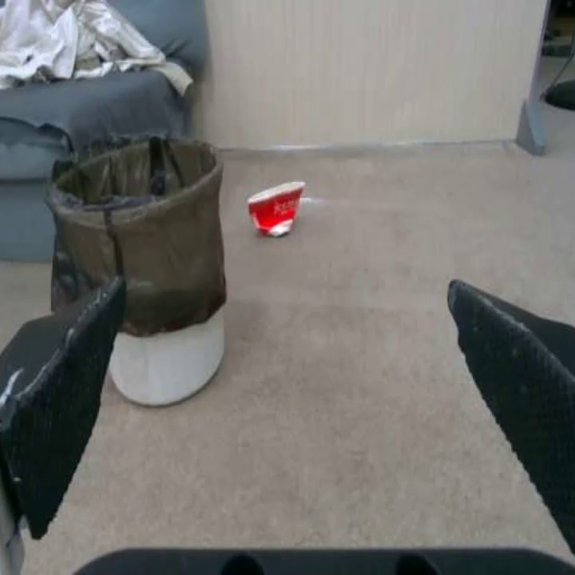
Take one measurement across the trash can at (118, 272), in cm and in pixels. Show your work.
Actual size ≈ 23.1 cm
Endpoints: (51, 274), (223, 269)
Apparent size = √((223 - 51)² + (274 - 269)²) = 172 px
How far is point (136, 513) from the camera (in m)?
0.454
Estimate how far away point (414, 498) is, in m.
0.437
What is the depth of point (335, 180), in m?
1.185
